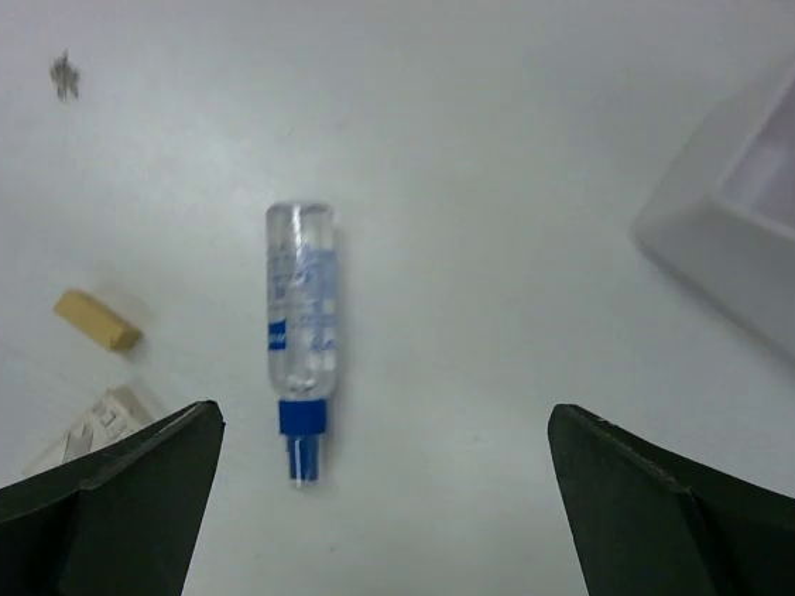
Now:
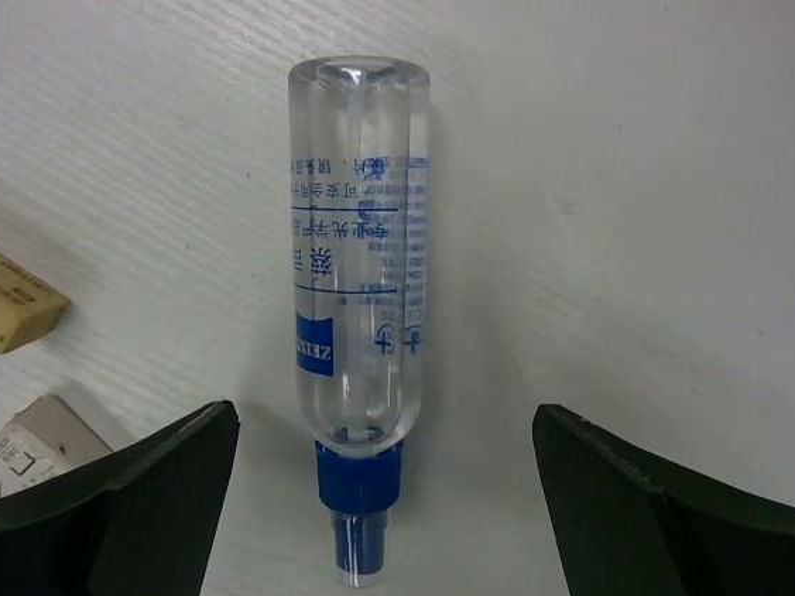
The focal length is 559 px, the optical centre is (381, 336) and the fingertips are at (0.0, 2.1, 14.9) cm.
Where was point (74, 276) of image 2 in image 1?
[145, 317]
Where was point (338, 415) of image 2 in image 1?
[289, 376]
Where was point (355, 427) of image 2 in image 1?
[299, 382]
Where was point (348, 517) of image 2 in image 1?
[296, 438]
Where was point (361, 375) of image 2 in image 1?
[301, 352]
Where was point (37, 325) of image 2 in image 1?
[127, 340]
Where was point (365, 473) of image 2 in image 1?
[305, 410]
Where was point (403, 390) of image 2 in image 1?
[324, 364]
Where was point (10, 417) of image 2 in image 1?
[104, 391]
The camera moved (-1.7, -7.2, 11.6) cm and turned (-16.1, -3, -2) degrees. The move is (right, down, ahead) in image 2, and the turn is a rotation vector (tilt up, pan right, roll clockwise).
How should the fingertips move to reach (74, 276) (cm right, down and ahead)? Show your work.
In image 1: (145, 317)
Lens distortion: small
With the camera's turn undone = (145, 317) rotated by (16.1, 3, 2) degrees = (171, 148)
Parallax in y = 148 - 276 = -128 px
Pixels from centre = 148 - 336 = -188 px
Depth = (focal length · move down - pixels from centre · move ahead) / parallax = (559 · (-7.2) - (-188) · 11.6) / (-128) = (-4024.8 - (-2180.8)) / (-128) = -1844 / (-128) = 14.4 cm
Right of the camera = (x - centre x) · depth / focal length = (74 - 381) · 14.4 / 559 = -7.9 cm
Down from the camera = (y - centre y) · depth / focal length = (276 - 336) · 14.4 / 559 = -1.5 cm
From the fingertips = (right, down, depth) - fingertips = (-7.9, -1.5, 14.4) - (0.0, 2.1, 14.9) = (-7.9, -3.6, -0.5) cm
Between the fingers? no
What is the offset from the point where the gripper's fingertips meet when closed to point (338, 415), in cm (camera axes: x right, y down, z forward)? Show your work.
In image 1: (289, 376)
Lens distortion: small
With the camera's turn undone = (289, 376) rotated by (16.1, 3, 2) degrees = (319, 215)
Parallax in y = 215 - 415 = -200 px
Pixels from centre = 215 - 336 = -121 px
Depth = (focal length · move down - pixels from centre · move ahead) / parallax = (559 · (-7.2) - (-121) · 11.6) / (-200) = (-4024.8 - (-1403.6)) / (-200) = -2621.2 / (-200) = 13.1 cm
Right of the camera = (x - centre x) · depth / focal length = (338 - 381) · 13.1 / 559 = -1.0 cm
Down from the camera = (y - centre y) · depth / focal length = (415 - 336) · 13.1 / 559 = 1.9 cm
From the fingertips = (right, down, depth) - fingertips = (-1.0, 1.9, 13.1) - (0.0, 2.1, 14.9) = (-1.0, -0.2, -1.8) cm
Between the fingers? maybe
